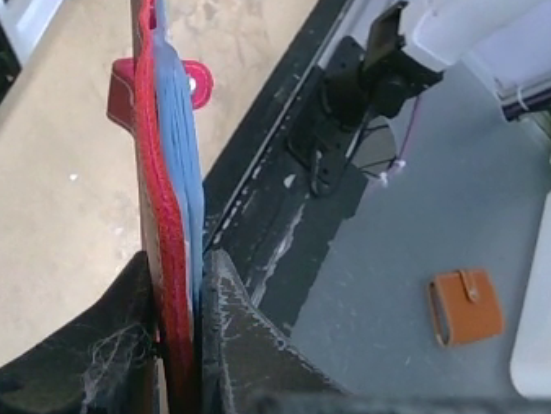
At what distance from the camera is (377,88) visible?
62.4cm

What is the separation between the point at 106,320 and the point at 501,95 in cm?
95.1

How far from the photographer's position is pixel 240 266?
1.945ft

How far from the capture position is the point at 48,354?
0.085m

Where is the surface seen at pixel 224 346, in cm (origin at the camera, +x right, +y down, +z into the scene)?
(-0.7, 2.0, 9.1)

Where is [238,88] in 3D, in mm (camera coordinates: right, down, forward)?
(-39, -123, 652)

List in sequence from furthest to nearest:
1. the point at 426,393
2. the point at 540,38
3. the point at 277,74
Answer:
the point at 540,38
the point at 277,74
the point at 426,393

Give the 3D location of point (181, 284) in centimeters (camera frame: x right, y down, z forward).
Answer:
(-1.6, 1.3, 10.5)

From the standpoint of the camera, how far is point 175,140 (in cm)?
11.0

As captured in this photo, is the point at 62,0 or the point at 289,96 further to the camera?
the point at 289,96

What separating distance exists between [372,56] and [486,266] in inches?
13.55

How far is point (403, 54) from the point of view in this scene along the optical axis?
0.592 m

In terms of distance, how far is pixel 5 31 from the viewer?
1.445 ft

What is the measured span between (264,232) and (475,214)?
0.346 metres

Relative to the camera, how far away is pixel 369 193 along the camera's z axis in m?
0.726

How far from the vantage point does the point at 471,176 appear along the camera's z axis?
863 millimetres

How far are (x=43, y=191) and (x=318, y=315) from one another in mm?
292

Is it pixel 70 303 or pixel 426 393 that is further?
pixel 70 303

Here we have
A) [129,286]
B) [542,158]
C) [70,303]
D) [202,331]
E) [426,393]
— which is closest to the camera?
[426,393]

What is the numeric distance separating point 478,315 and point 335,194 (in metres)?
0.226

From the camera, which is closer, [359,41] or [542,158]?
[359,41]

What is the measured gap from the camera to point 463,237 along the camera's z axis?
814 mm

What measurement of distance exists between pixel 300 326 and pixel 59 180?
26.6 centimetres
